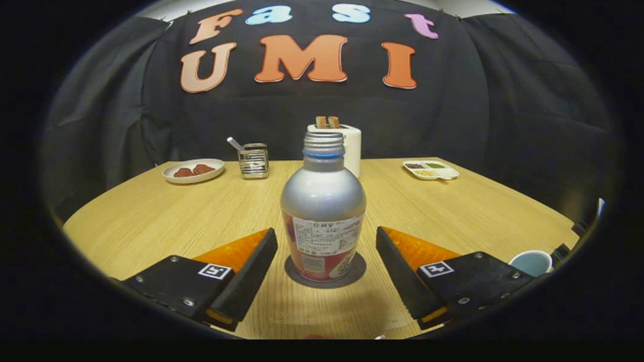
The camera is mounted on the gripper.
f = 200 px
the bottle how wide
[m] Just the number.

0.07

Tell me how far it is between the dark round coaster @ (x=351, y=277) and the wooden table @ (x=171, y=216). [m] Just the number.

0.35

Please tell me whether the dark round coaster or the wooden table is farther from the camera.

wooden table

